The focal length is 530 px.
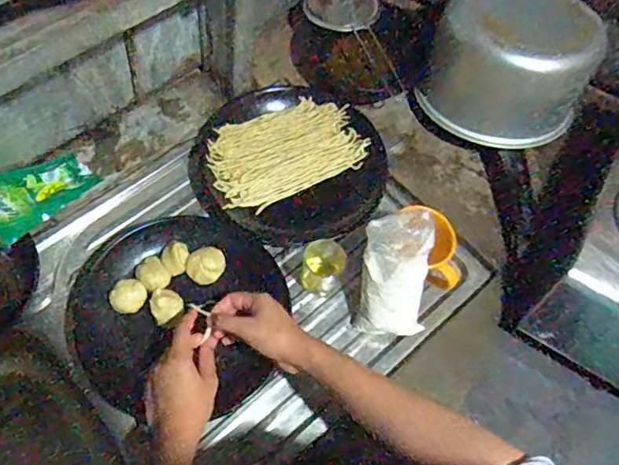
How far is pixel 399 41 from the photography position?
2.610 feet

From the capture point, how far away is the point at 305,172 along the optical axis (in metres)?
0.757

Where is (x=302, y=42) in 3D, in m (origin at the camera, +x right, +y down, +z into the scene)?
(-0.013, -0.295, 0.835)

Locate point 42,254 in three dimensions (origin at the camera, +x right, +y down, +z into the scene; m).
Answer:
(-0.336, 0.027, 0.641)

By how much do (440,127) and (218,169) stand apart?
0.331 metres

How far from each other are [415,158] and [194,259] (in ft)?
1.167

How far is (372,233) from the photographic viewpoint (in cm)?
63.8

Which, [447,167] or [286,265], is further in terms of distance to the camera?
[447,167]

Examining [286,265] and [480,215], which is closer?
[286,265]

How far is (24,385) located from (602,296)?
0.678 meters

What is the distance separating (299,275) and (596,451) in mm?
416

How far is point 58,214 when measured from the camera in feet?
2.170

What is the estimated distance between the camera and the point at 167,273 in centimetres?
64.4

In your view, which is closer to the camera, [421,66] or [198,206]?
[198,206]

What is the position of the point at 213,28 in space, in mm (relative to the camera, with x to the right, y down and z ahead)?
(-133, -280, 727)

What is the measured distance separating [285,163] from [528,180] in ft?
1.065

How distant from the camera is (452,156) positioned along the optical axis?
31.48 inches

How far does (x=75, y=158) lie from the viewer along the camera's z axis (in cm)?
70.8

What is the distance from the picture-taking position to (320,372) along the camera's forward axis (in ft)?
1.758

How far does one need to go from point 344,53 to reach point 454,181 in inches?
10.01

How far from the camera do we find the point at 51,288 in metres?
0.648
